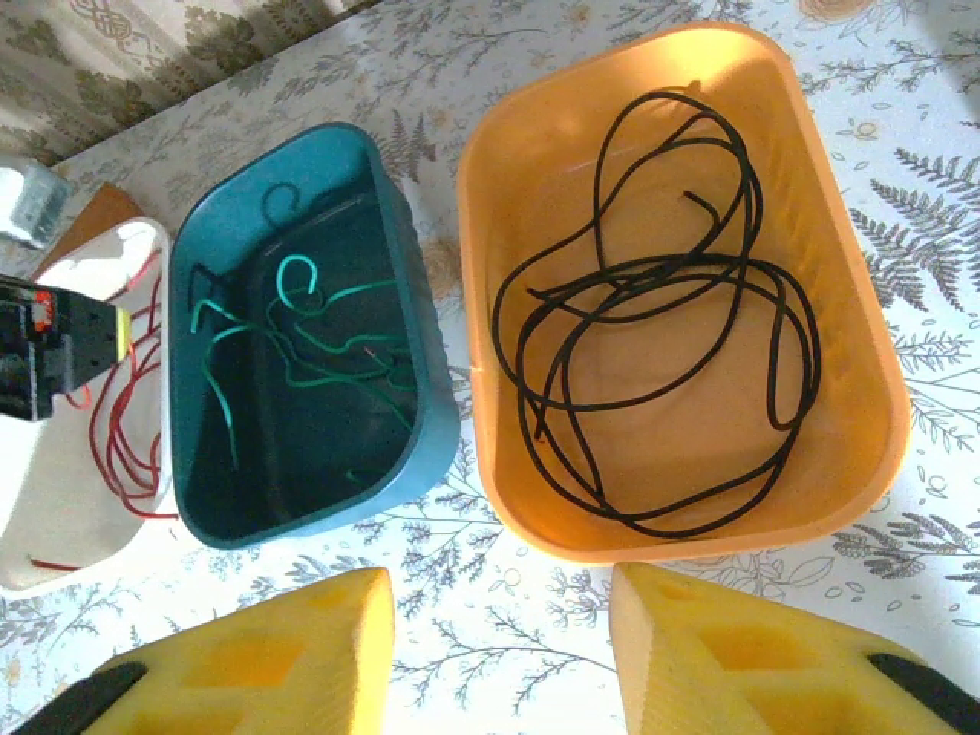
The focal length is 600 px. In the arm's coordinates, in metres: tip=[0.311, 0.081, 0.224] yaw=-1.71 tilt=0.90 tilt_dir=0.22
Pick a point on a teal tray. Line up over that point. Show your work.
Teal tray: at (444, 398)
Spot straight below the gripper: (685, 598)
Error right in the image: about -0.104 m
Error up in the image: about 0.100 m
Image right, in the arm's axes = (cos(yaw), sin(yaw)) = (cos(-1.71), sin(-1.71)) = (-0.139, -0.990)
Image up, in the arm's axes = (-sin(yaw), cos(yaw)) = (0.990, -0.139)
Move = error right * image right + error up * image up = -0.104 * (-0.139, -0.990) + 0.100 * (0.990, -0.139) = (0.113, 0.089) m
New position = tip + move = (0.311, 0.081) + (0.113, 0.089) = (0.424, 0.170) m
Distance to move = sqrt(0.113^2 + 0.089^2) = 0.144 m
Lined up before moving (within 0.02 m)? 0.144 >= 0.02, so no
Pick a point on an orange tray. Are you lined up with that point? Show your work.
Orange tray: at (842, 383)
Spot straight below the gripper: (685, 598)
Error right in the image: about 0.080 m
Error up in the image: about 0.085 m
Image right, in the arm's axes = (cos(yaw), sin(yaw)) = (cos(-1.71), sin(-1.71)) = (-0.139, -0.990)
Image up, in the arm's axes = (-sin(yaw), cos(yaw)) = (0.990, -0.139)
Move = error right * image right + error up * image up = 0.080 * (-0.139, -0.990) + 0.085 * (0.990, -0.139) = (0.073, -0.091) m
New position = tip + move = (0.311, 0.081) + (0.073, -0.091) = (0.384, -0.010) m
Distance to move = sqrt(0.073^2 + (-0.091)^2) = 0.117 m
Lined up (within 0.02 m)? 0.117 >= 0.02, so no
